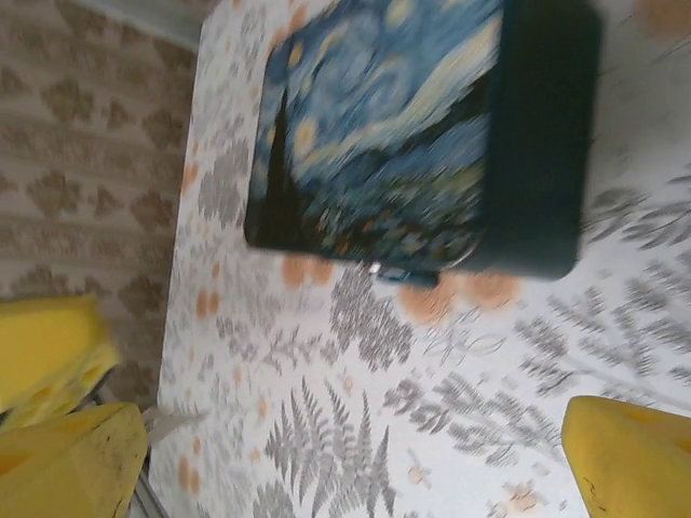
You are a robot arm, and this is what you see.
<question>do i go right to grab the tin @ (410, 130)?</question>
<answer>Yes.</answer>
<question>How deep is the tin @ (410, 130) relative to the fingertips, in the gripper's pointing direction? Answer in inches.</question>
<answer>3.7 inches in the pointing direction.</answer>
